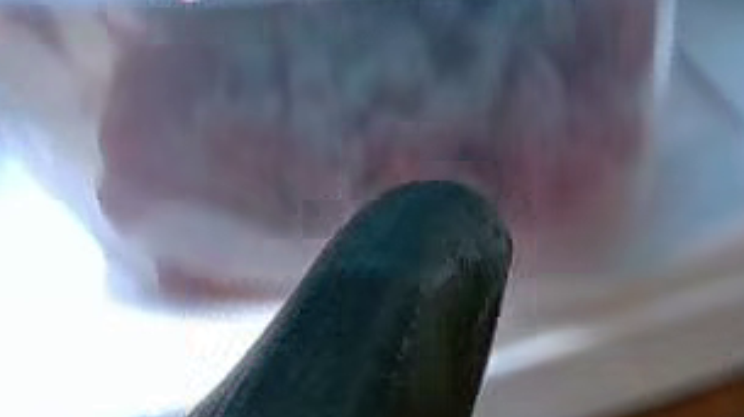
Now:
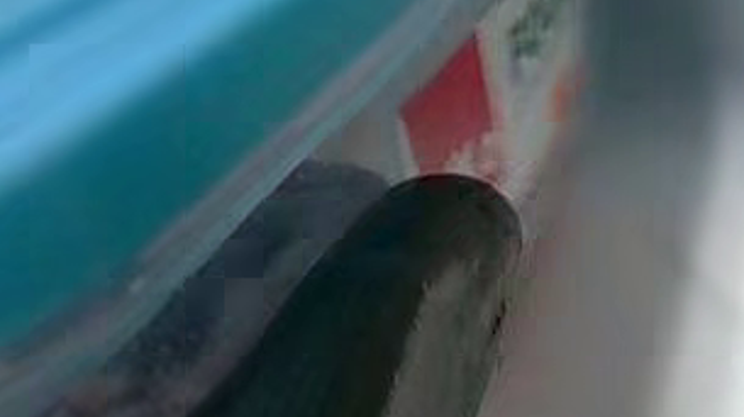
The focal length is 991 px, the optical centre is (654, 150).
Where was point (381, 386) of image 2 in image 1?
on the gripper
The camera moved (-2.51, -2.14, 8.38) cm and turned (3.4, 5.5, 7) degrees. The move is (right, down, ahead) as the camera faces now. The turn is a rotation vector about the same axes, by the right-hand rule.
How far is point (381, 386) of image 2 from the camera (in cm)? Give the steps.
In image 1: it moves with the camera, so can't triangulate
Depth by eye ≈ 6.6 cm
